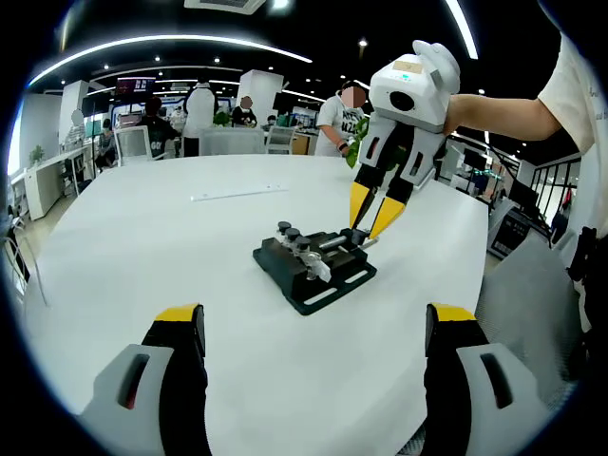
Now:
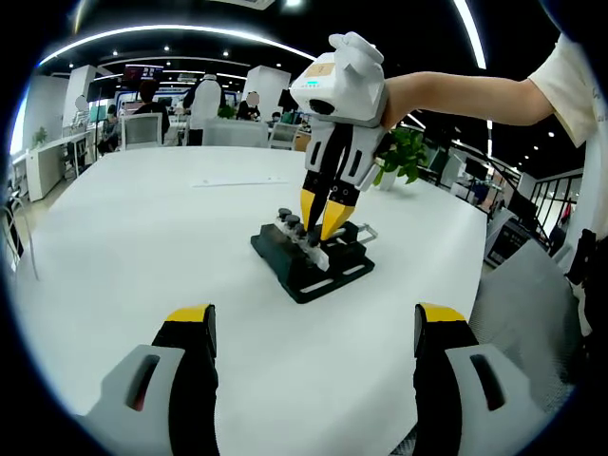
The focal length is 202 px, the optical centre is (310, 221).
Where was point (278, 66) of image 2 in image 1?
[271, 69]
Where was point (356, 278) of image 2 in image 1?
[359, 285]
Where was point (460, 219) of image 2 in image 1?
[462, 215]
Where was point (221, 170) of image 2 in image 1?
[220, 180]
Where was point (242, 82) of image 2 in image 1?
[236, 87]
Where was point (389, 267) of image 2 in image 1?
[392, 271]
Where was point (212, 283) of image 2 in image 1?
[217, 300]
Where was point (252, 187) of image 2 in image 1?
[251, 197]
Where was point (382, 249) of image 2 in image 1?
[383, 253]
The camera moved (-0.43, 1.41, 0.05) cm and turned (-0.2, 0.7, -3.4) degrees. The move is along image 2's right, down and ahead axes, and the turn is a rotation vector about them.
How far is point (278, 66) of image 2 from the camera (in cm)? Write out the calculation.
Same point in image 1: (271, 69)
Lens distortion: too large to triangulate
Depth ≈ 403.5 cm
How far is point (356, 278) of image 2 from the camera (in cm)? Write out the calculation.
Same point in image 1: (359, 285)
Lens distortion: small
With the camera's turn undone = (359, 285) rotated by (0.2, -0.7, 3.4) degrees = (353, 287)
Shift in y = 287 - 278 = 9 px, too small to triangulate
Depth ≈ 28.0 cm
